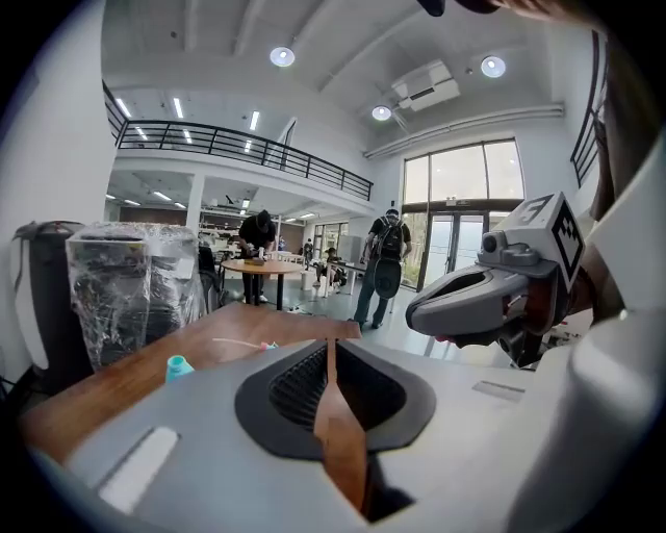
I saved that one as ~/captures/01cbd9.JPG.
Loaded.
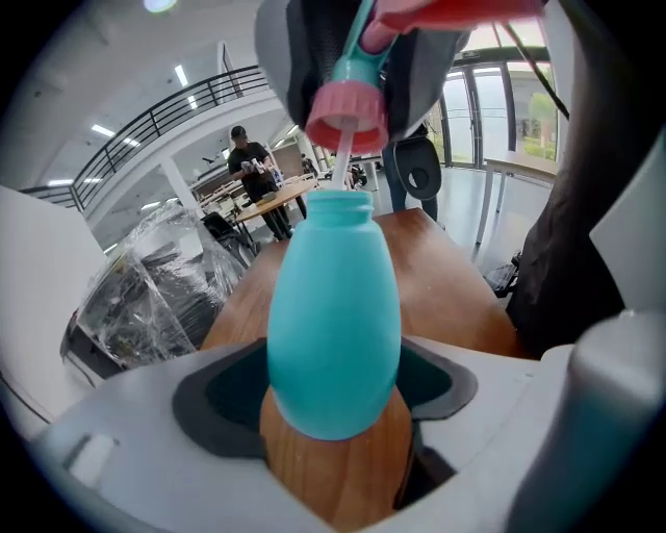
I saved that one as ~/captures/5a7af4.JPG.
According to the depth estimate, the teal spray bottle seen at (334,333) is 0.05 m from the camera.
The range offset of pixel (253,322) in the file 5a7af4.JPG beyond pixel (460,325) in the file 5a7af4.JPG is 0.13 m.
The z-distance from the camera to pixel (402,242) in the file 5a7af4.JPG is 0.35 m.
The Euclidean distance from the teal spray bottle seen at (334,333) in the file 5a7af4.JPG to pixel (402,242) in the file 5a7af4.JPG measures 0.35 m.
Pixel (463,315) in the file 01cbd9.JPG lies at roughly 0.09 m from the camera.
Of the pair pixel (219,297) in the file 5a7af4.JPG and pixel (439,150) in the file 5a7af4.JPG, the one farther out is pixel (439,150) in the file 5a7af4.JPG.
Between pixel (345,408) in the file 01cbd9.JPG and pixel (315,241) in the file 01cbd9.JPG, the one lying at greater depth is pixel (315,241) in the file 01cbd9.JPG.
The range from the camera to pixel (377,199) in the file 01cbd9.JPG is 5.00 m.
